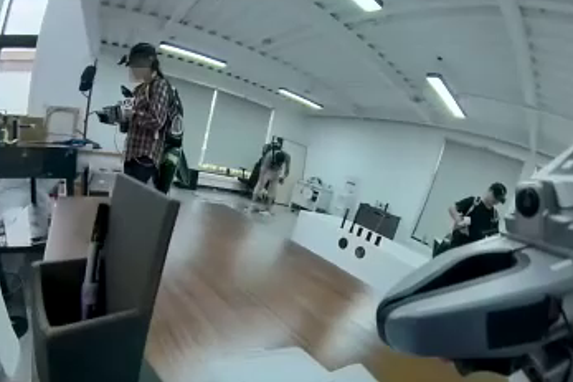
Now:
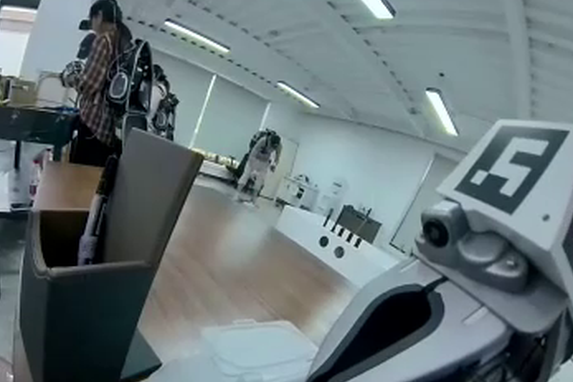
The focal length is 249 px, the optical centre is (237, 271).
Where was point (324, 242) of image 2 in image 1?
[343, 244]
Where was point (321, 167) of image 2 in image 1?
[332, 168]
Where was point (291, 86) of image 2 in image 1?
[292, 91]
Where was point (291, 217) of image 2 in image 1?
[307, 222]
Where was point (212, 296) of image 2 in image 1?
[224, 321]
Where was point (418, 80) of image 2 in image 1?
[417, 67]
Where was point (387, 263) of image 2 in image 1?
[409, 257]
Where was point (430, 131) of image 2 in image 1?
[437, 117]
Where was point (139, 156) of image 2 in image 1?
[125, 202]
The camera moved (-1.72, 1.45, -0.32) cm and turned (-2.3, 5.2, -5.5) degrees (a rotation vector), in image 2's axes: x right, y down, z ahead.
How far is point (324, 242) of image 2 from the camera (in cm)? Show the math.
In image 1: (343, 244)
Lens distortion: small
Without the rotation = (343, 244) rotated by (2.3, -5.2, 5.5) degrees = (320, 244)
Shift in x = 320 - 324 = -4 px, too small to triangulate
Depth by eye: about 221.5 cm
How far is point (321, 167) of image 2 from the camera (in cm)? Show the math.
In image 1: (332, 168)
Lens distortion: too large to triangulate
Depth by eye: about 493.6 cm
